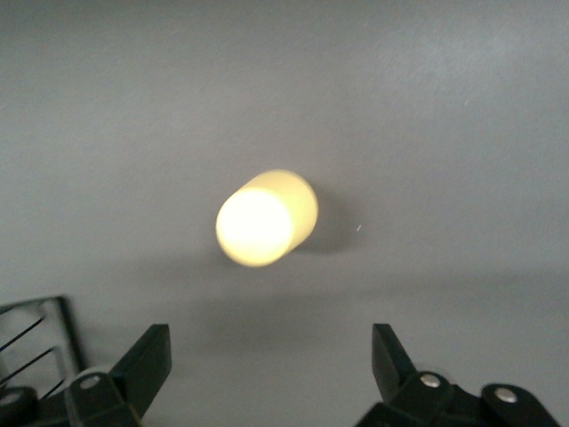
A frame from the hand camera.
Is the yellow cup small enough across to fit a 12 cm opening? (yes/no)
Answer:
Yes
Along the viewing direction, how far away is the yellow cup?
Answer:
24.6 cm
